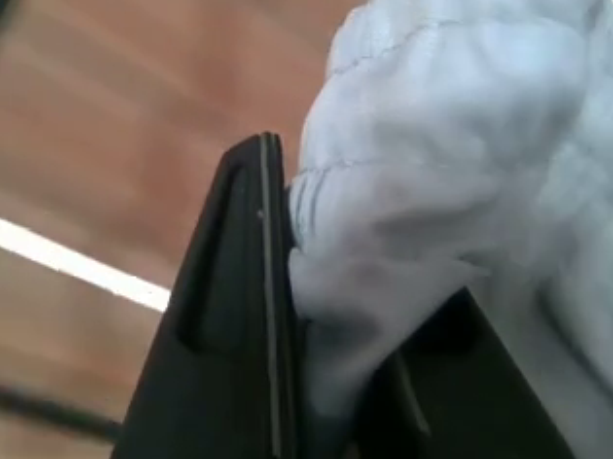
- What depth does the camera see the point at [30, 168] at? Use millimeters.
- 678 mm
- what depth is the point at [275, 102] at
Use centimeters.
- 85 cm
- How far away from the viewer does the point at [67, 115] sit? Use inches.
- 27 in
